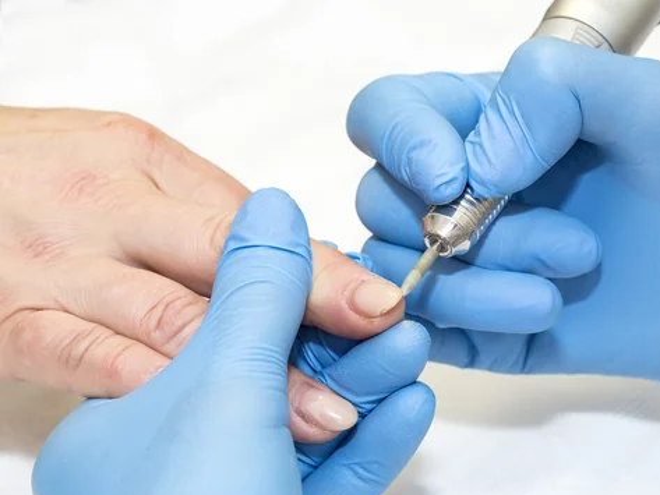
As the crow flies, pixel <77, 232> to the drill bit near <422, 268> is 10.0 centimeters.
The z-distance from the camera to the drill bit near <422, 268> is 32.5 centimeters.
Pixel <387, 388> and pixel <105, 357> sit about 7.1 centimeters from each other.
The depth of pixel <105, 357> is 32.8 centimeters.
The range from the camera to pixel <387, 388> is 32.2 centimeters.
